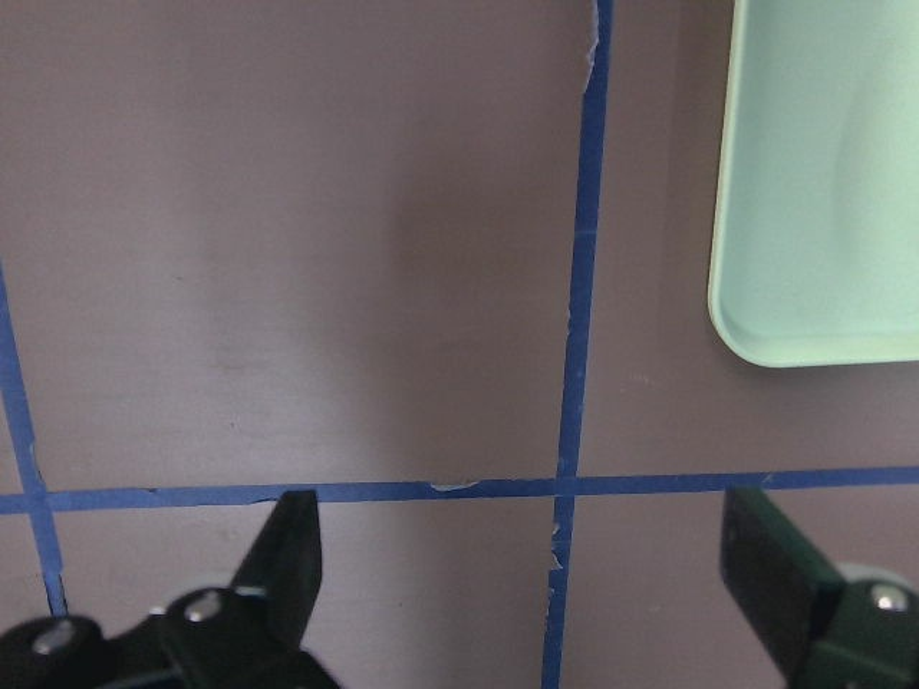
- In the wrist camera's image, what's the vertical gap between the tray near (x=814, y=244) and the gripper's pointing direction?
A) 5 cm down
B) 5 cm up
- B) 5 cm up
- My fingers vs the tray: how far apart, left to right?
A) 13 cm left
B) 13 cm right
- B) 13 cm right
- 11 cm forward along the gripper axis — would that still leave it short of the tray?
A) No
B) Yes
- B) Yes
